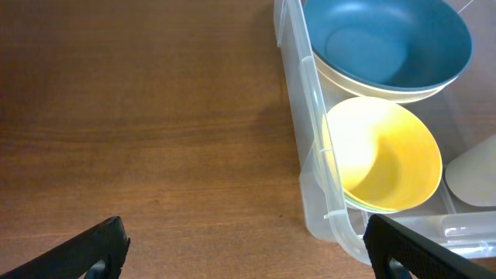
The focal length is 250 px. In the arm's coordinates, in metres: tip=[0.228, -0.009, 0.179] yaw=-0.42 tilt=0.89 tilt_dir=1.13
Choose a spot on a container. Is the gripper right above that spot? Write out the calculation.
Container: pixel (470, 96)
Where the gripper would land: (241, 247)
Gap right in the picture ≈ 0.331 m
Gap up in the picture ≈ 0.206 m
Picture right, in the arm's axes = (cos(yaw), sin(yaw)) = (cos(-0.42), sin(-0.42)) = (0.913, -0.408)
Picture up, in the arm's axes = (-sin(yaw), cos(yaw)) = (0.408, 0.913)
Move = gap right × picture right + gap up × picture up = 0.331 × (0.913, -0.408) + 0.206 × (0.408, 0.913) = (0.386, 0.053) m
Target = tip + move = (0.228, -0.009) + (0.386, 0.053) = (0.614, 0.044) m
Distance to move = √(0.386² + 0.053²) = 0.390 m
Lined up (within 0.02 m)? 0.390 ≥ 0.02, so no
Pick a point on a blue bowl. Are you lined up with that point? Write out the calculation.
Blue bowl: pixel (395, 43)
Where the gripper would land: (241, 247)
Gap right in the picture ≈ 0.218 m
Gap up in the picture ≈ 0.275 m
Picture right, in the arm's axes = (cos(yaw), sin(yaw)) = (cos(-0.42), sin(-0.42)) = (0.913, -0.408)
Picture up, in the arm's axes = (-sin(yaw), cos(yaw)) = (0.408, 0.913)
Move = gap right × picture right + gap up × picture up = 0.218 × (0.913, -0.408) + 0.275 × (0.408, 0.913) = (0.311, 0.162) m
Target = tip + move = (0.228, -0.009) + (0.311, 0.162) = (0.539, 0.153) m
Distance to move = √(0.311² + 0.162²) = 0.351 m
Lined up (within 0.02 m)? 0.351 ≥ 0.02, so no
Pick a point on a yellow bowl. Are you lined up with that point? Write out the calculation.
Yellow bowl: pixel (384, 147)
Where the gripper would land: (241, 247)
Gap right in the picture ≈ 0.170 m
Gap up in the picture ≈ 0.111 m
Picture right, in the arm's axes = (cos(yaw), sin(yaw)) = (cos(-0.42), sin(-0.42)) = (0.913, -0.408)
Picture up, in the arm's axes = (-sin(yaw), cos(yaw)) = (0.408, 0.913)
Move = gap right × picture right + gap up × picture up = 0.170 × (0.913, -0.408) + 0.111 × (0.408, 0.913) = (0.200, 0.032) m
Target = tip + move = (0.228, -0.009) + (0.200, 0.032) = (0.428, 0.023) m
Distance to move = √(0.200² + 0.032²) = 0.203 m
Lined up (within 0.02 m)? 0.203 ≥ 0.02, so no
